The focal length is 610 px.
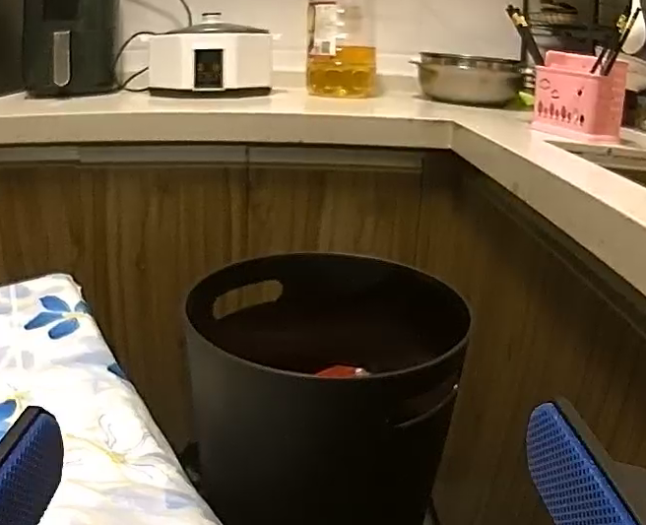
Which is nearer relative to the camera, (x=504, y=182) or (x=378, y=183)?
(x=504, y=182)

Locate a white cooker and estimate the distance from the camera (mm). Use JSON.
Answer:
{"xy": [209, 54], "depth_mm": 1126}

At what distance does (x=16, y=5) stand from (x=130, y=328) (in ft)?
2.961

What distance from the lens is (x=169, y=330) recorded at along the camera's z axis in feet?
3.522

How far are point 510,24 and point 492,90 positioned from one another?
32.8cm

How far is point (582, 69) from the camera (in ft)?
2.777

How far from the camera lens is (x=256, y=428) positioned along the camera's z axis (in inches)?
15.29

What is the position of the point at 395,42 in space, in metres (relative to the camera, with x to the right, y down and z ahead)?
(0.187, -0.553, 1.441)

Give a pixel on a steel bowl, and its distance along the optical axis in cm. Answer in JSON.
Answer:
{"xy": [470, 75], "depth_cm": 124.5}

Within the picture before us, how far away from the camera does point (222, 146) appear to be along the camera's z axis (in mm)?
966

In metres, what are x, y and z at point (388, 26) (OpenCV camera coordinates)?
(0.169, -0.593, 1.426)

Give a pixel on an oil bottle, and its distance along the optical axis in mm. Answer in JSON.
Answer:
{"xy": [339, 25], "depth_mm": 1218}

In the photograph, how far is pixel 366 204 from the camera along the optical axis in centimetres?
101.4

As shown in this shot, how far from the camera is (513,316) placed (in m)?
0.745

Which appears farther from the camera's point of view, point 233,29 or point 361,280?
point 233,29

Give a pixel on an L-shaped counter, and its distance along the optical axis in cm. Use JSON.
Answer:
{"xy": [203, 107], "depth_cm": 99.4}

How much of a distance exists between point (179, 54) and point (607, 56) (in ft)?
2.603

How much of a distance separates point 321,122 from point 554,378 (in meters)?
0.548

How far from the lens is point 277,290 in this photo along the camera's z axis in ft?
1.900

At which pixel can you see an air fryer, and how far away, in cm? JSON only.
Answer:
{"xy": [67, 30], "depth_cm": 114.8}

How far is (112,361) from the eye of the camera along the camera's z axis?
521mm

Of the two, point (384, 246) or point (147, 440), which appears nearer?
point (147, 440)

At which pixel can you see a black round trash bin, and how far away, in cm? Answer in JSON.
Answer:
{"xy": [326, 409], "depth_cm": 36.7}
